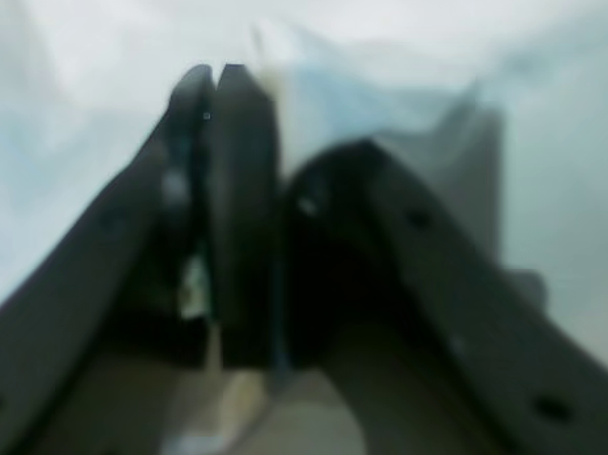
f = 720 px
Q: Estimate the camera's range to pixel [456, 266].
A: About 7.9 cm.
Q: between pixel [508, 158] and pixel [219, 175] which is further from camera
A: Looks like pixel [508, 158].
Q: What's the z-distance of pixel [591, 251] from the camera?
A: Looks like 14.4 cm.
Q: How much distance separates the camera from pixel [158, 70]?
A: The depth is 14.8 cm.
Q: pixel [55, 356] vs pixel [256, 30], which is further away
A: I think pixel [256, 30].
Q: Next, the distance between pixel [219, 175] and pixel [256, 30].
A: Just about 5.5 cm.
